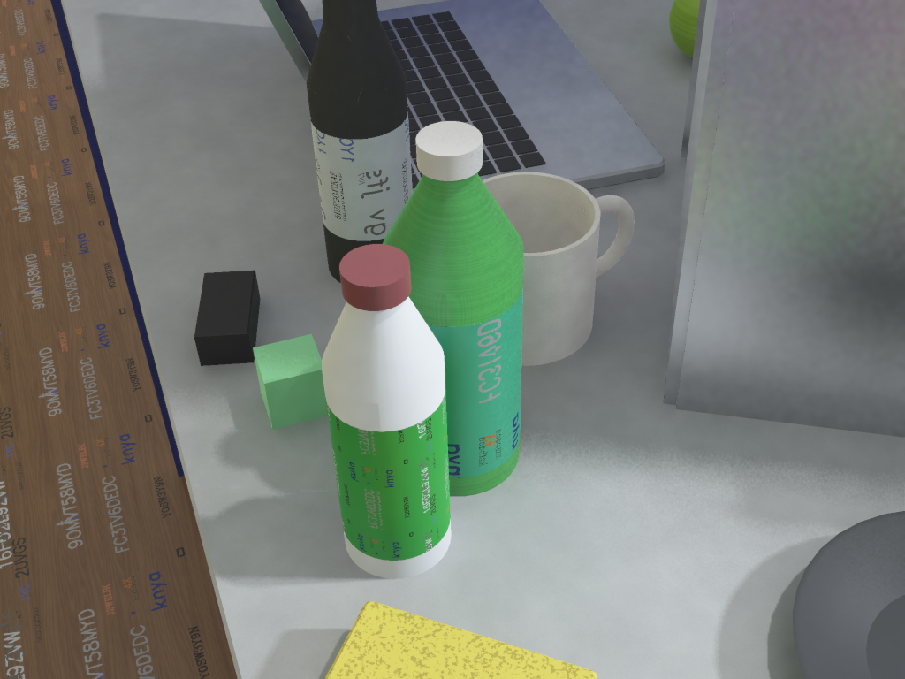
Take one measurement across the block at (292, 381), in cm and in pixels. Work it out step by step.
Actual size ≈ 4.8 cm
Edges: (282, 341), (302, 422)
Apparent size = √((302 − 282)² + (422 − 341)²) = 83 px
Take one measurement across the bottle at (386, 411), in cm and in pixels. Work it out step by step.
Actual size ≈ 5.4 cm
Edges: (328, 414), (445, 408)
Apparent size = √((445 − 328)² + (414 − 408)²) = 117 px
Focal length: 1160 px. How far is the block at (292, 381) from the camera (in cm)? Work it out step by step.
Distance from the camera = focal length × actual size ÷ apparent size = 1160 × 4.8 ÷ 83 = 67.1 cm
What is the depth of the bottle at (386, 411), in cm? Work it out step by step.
Distance from the camera = focal length × actual size ÷ apparent size = 1160 × 5.4 ÷ 117 = 53.5 cm
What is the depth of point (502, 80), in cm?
94.8
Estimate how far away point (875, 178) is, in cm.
55.1
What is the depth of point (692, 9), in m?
0.95
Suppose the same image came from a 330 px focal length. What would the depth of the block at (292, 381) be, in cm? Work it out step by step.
Distance from the camera = focal length × actual size ÷ apparent size = 330 × 4.8 ÷ 83 = 19.1 cm
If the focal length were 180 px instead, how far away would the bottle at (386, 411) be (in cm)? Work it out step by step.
Distance from the camera = focal length × actual size ÷ apparent size = 180 × 5.4 ÷ 117 = 8.3 cm
